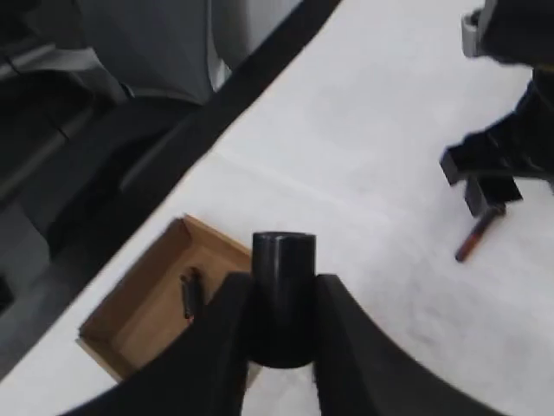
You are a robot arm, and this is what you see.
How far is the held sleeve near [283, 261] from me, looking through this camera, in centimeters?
10.9 centimeters

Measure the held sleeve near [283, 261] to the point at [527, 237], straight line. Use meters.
0.378 meters

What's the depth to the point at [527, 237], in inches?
15.9 inches

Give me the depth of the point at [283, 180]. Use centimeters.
50.4 centimeters

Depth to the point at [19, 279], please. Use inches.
54.4 inches

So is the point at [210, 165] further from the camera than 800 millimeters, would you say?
no

